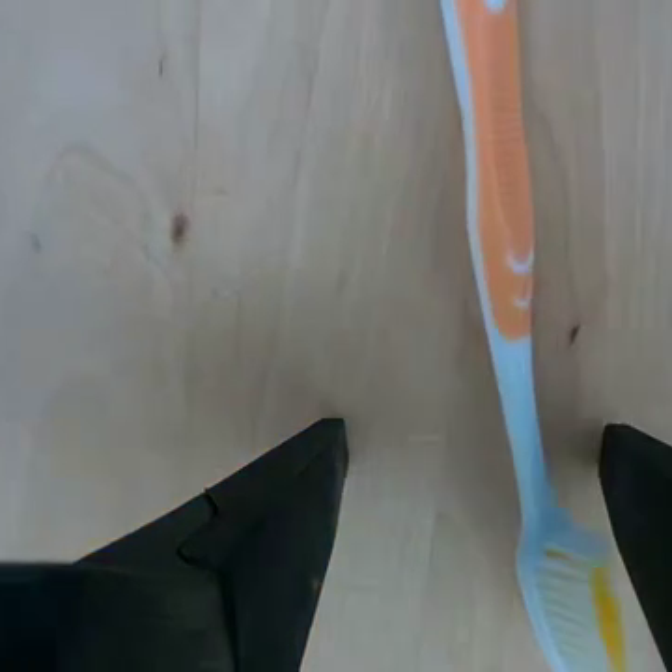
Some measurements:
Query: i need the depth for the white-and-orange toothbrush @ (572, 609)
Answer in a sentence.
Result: The white-and-orange toothbrush @ (572, 609) sits about 0.120 metres away.
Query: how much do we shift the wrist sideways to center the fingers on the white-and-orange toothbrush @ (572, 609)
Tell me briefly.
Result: Close to 0.021 metres to the right.
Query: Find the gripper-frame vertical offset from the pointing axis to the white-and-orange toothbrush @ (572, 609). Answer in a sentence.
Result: Shift 0.036 metres down to line up.
